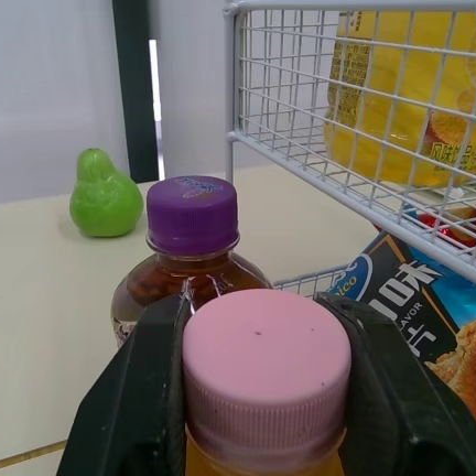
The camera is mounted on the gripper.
Between the purple-capped bottle and the green pear, the one that comes first in depth is the purple-capped bottle.
The true width of the green pear is 6.6 centimeters.
